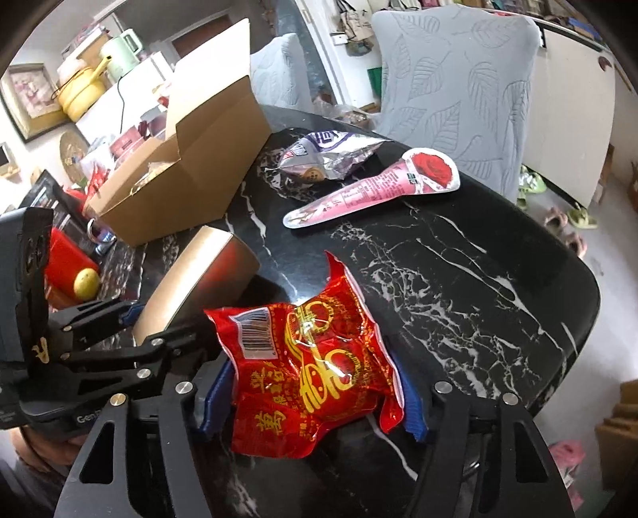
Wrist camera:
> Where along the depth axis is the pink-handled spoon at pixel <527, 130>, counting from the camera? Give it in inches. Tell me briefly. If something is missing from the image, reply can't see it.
can't see it
> Give a pixel on the red snack packet, and its distance along the optical axis in inches. If something is missing from the image, reply can't see it.
<307, 371>, 3.7in
> The spot at <277, 142> is it farther from camera than the spot at <416, 469>? (Y/N)
Y
> In terms of distance from the camera, does the spot at <212, 372> exceed the spot at <287, 262>? (Y/N)
N
